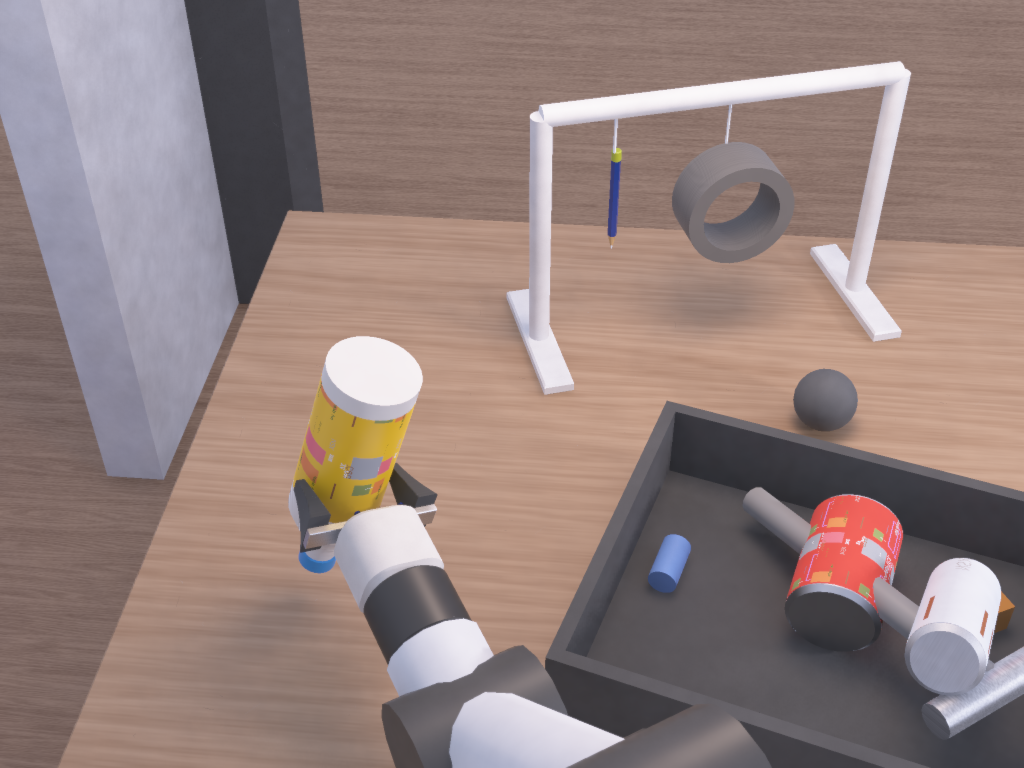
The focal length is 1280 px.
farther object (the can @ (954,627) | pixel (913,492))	Pixel (913,492)
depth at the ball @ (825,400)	117.3 cm
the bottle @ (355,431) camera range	89.1 cm
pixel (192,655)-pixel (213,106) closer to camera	Pixel (192,655)
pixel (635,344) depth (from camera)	131.2 cm
